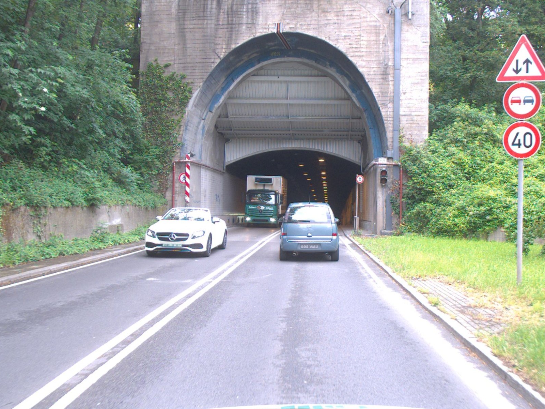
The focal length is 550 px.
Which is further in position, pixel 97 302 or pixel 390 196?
pixel 390 196

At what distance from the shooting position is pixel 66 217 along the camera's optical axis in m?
17.6

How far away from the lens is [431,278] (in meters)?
11.3

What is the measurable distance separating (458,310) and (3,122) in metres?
14.1

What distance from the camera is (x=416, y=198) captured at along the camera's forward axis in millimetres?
27443

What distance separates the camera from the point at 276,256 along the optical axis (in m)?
16.8

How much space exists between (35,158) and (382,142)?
60.8ft

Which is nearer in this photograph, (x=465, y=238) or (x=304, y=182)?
(x=465, y=238)

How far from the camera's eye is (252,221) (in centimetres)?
3852

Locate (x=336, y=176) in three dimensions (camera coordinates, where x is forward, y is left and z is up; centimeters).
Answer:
(5623, -661, 270)

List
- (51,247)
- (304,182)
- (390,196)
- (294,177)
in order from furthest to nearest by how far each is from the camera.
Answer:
(304,182) → (294,177) → (390,196) → (51,247)

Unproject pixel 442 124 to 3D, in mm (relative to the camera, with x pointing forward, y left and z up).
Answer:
(31570, -9868, 4401)

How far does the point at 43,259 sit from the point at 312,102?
2298 cm

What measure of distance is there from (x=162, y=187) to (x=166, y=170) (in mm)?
900

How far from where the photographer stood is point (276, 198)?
40.0 meters

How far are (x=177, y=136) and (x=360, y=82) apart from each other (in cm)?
1042

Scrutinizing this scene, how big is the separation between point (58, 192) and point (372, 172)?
19680mm

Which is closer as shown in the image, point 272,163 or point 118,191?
point 118,191

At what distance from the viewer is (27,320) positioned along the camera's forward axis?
24.4 ft

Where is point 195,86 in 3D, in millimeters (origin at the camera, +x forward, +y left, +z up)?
(30062, 4161, 6133)

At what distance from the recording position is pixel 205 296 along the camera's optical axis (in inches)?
362

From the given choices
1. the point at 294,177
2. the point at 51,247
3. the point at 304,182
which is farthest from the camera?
the point at 304,182

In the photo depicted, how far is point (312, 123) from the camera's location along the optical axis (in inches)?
1406
